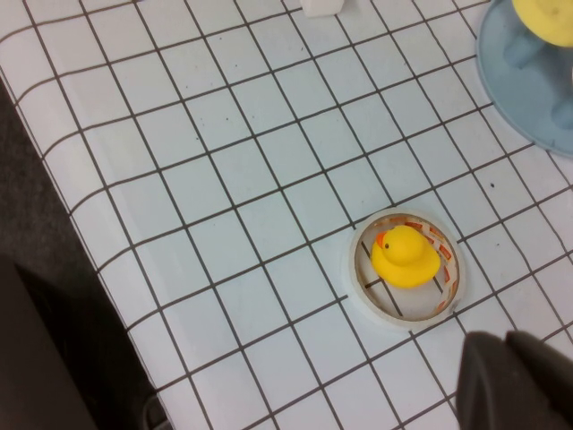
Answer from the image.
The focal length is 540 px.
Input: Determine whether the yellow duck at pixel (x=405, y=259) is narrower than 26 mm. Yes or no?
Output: No
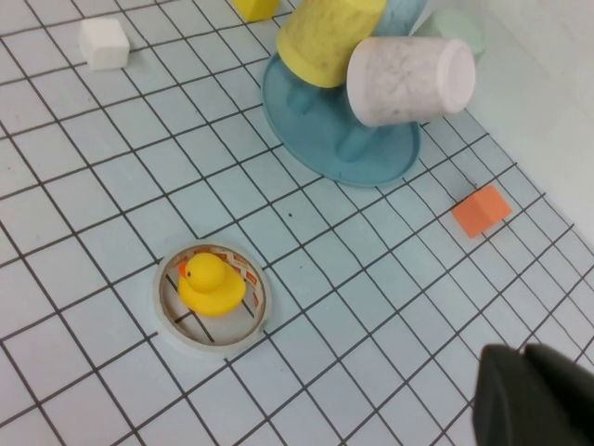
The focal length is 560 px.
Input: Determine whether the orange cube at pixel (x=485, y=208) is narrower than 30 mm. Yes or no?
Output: No
